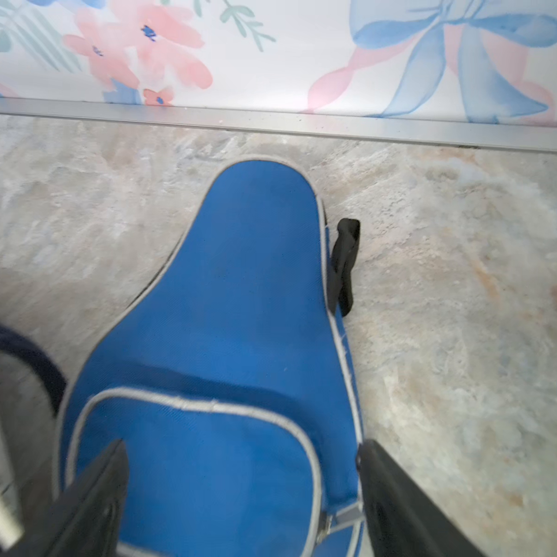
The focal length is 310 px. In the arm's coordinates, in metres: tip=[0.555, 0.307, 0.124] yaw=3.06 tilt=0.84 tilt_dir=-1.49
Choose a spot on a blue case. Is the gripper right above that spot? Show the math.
Blue case: pixel (234, 298)
Spot straight below the gripper: (276, 437)
Error right in the image ≈ -0.024 m
Error up in the image ≈ 0.069 m
Image right, in the arm's axes = (cos(yaw), sin(yaw)) = (cos(3.06), sin(3.06)) = (-0.997, 0.082)
Image up, in the arm's axes = (-sin(yaw), cos(yaw)) = (-0.082, -0.997)
Move = error right × image right + error up × image up = -0.024 × (-0.997, 0.082) + 0.069 × (-0.082, -0.997) = (0.018, -0.071) m
Target = tip + move = (0.555, 0.307) + (0.018, -0.071) = (0.573, 0.236) m
Length of the move = √(0.018² + (-0.071)²) = 0.073 m
Lined up (within 0.02 m)? 0.073 ≥ 0.02, so no
